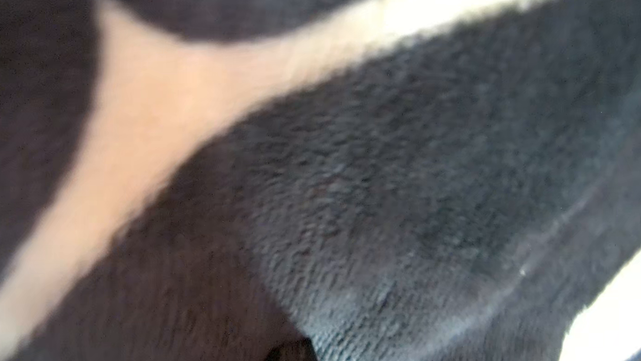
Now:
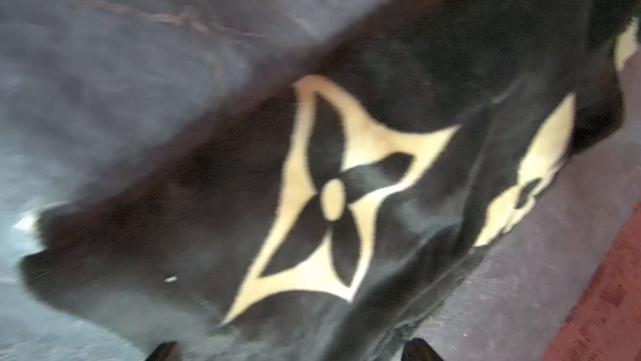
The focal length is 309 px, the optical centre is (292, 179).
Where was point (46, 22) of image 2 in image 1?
out of view
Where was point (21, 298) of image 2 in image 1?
out of view
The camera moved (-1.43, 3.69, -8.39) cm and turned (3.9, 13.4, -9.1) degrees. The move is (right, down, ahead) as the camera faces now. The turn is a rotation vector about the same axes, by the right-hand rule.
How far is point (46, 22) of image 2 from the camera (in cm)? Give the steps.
Match in image 1: out of view, so can't triangulate
Depth by eye ≈ 11.0 cm
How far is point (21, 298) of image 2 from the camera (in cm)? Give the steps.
Match in image 1: out of view, so can't triangulate
Depth by eye ≈ 13.2 cm
